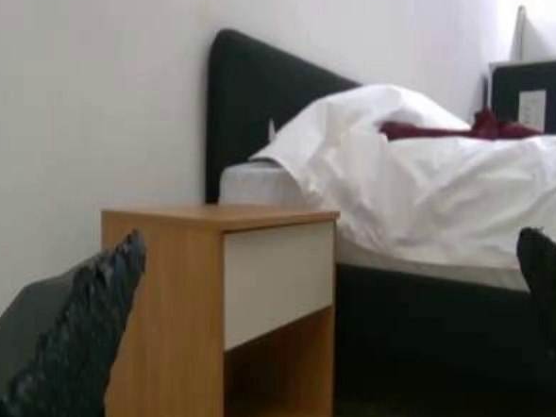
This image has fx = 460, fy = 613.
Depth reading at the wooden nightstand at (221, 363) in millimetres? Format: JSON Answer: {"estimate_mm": 733}
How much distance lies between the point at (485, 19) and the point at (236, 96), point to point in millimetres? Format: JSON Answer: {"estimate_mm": 3327}
